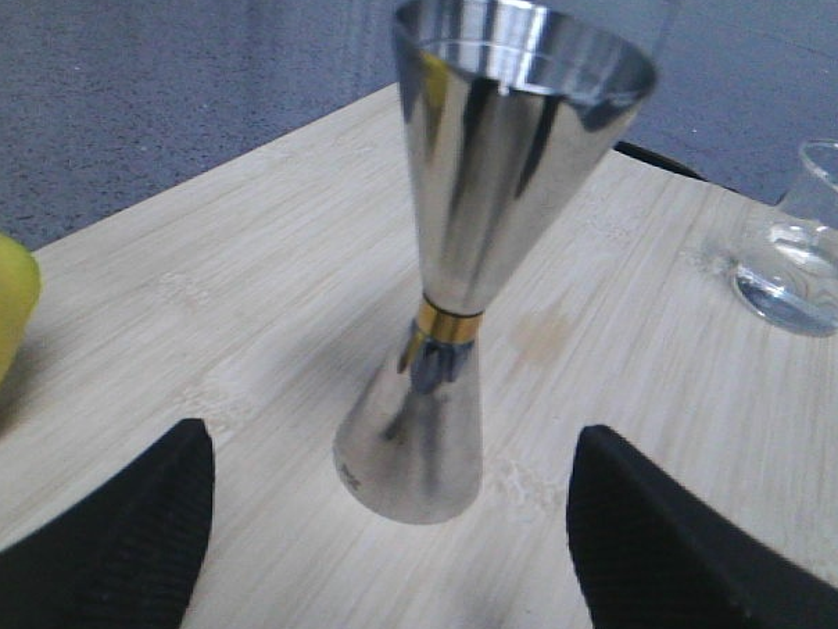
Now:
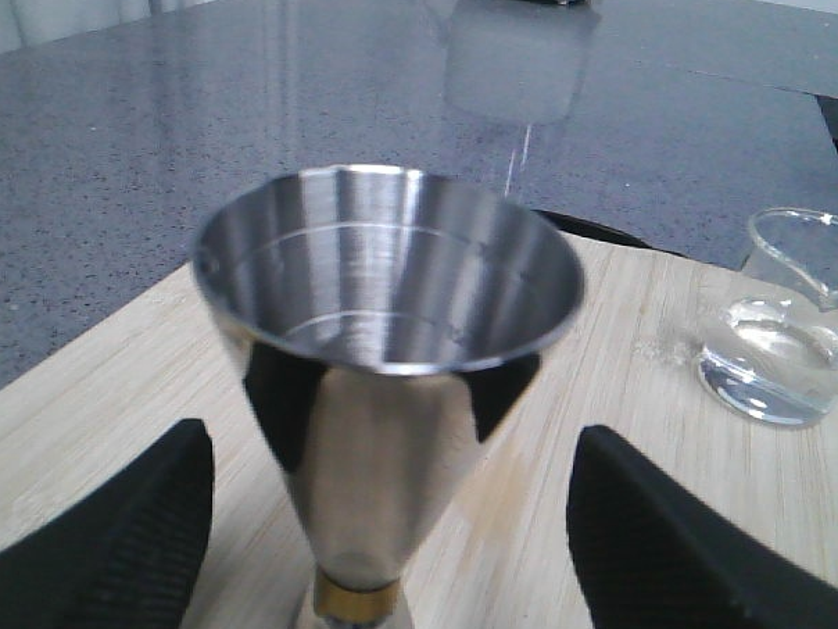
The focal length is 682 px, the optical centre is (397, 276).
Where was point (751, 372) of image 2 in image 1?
[780, 288]
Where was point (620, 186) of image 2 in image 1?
[687, 130]
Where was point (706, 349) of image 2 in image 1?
[743, 266]
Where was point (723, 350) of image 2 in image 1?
[758, 267]
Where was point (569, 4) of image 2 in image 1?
out of view
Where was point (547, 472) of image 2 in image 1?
[587, 330]
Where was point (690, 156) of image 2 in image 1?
[759, 113]
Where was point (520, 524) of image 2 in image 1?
[560, 360]
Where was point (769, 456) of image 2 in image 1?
[782, 350]
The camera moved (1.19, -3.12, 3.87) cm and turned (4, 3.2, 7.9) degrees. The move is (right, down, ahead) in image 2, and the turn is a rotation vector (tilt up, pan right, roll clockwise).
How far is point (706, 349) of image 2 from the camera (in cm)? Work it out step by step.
Same point in image 1: (743, 266)
Lens distortion: small
Corrected for the turn = (743, 266) rotated by (-4, -3.2, -7.9) degrees = (695, 269)
Shift in y = 269 - 349 = -80 px
Pixels from centre = 269 - 276 = -7 px
Depth = (focal length * move down - pixels from centre * move ahead) / shift = (682 * (-3.12) - (-7) * 3.87) / (-80) = (-2127.84 - (-27.09)) / (-80) = -2100.75 / (-80) = 26.3 cm
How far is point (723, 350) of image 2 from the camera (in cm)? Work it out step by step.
Same point in image 1: (758, 267)
Lens distortion: small
Corrected for the turn = (758, 267) rotated by (-4, -3.2, -7.9) degrees = (709, 268)
Shift in y = 268 - 350 = -82 px
Pixels from centre = 268 - 276 = -8 px
Depth = (focal length * move down - pixels from centre * move ahead) / shift = (682 * (-3.12) - (-8) * 3.87) / (-82) = (-2127.84 - (-30.96)) / (-82) = -2096.88 / (-82) = 25.6 cm
